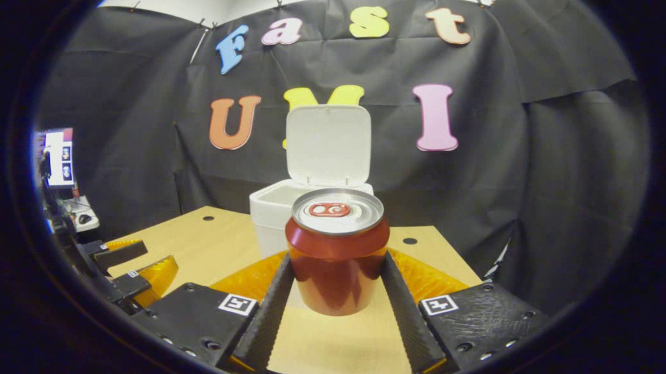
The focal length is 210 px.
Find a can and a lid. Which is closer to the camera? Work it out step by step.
Can: at (337, 232), depth ≈ 9.7 cm
Lid: at (326, 127), depth ≈ 44.9 cm
Comparison: 9.7 < 44.9
Closer to the camera: can
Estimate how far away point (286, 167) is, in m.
0.87
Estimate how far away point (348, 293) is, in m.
0.11
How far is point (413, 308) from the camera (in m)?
0.06
